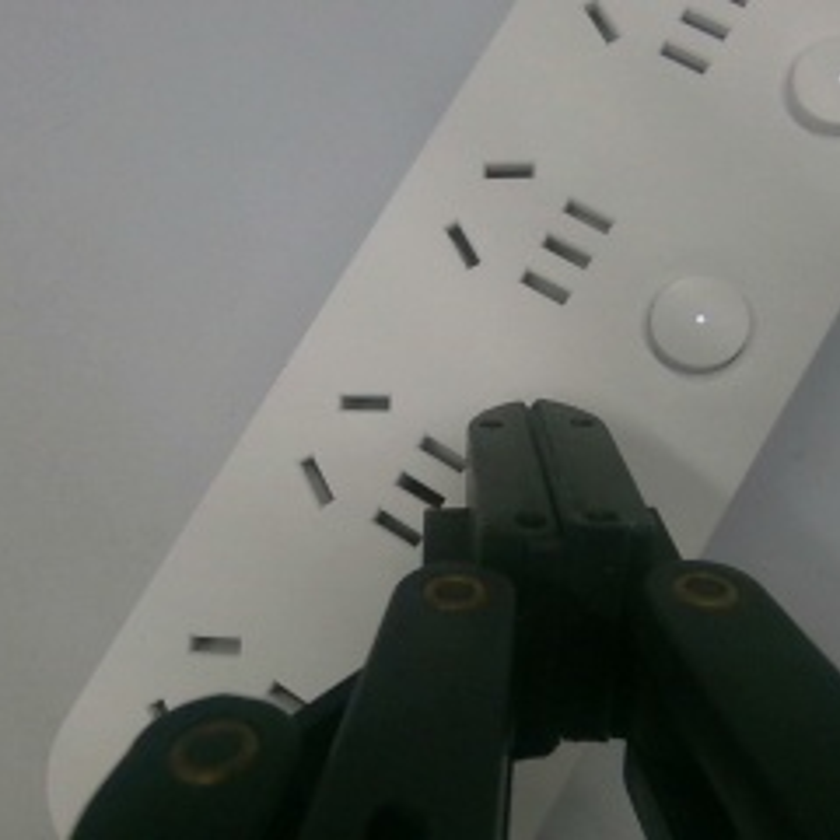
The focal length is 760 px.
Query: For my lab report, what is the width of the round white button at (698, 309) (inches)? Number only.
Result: 0.6
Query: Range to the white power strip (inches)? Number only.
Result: 4.5
